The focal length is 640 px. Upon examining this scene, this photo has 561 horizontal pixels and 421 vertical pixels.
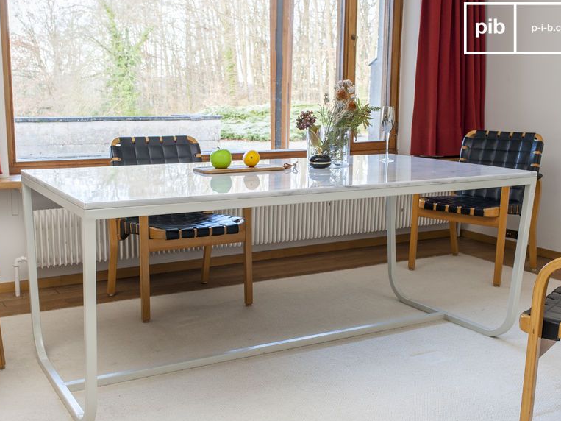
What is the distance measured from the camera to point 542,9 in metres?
4.32

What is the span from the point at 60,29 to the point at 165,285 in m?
1.53

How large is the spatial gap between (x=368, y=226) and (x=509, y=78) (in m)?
1.43

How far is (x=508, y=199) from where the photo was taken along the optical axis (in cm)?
370

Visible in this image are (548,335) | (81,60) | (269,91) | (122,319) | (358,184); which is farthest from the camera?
(269,91)

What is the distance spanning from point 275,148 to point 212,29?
2.91 ft

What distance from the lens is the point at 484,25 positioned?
4690 millimetres

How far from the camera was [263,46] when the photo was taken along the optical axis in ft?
13.8

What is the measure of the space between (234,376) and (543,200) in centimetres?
286

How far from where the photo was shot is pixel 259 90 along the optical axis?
4250 mm

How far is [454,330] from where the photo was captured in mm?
2970

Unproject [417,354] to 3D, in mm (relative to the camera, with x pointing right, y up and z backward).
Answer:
(565, -595, -2677)

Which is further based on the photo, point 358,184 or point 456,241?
point 456,241

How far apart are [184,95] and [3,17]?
1103 millimetres

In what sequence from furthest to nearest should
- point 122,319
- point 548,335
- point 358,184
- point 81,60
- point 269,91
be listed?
point 269,91 → point 81,60 → point 122,319 → point 358,184 → point 548,335

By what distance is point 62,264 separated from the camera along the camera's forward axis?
352 cm

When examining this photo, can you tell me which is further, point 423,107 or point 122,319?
point 423,107

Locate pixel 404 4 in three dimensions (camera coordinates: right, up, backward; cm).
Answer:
(89, 149, -470)

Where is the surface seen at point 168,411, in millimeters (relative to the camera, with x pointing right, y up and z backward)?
(-375, -675, -2142)

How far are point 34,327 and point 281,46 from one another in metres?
2.52

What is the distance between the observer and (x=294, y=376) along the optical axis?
8.00 ft

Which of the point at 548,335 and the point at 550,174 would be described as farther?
the point at 550,174

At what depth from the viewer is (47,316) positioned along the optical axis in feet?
9.98
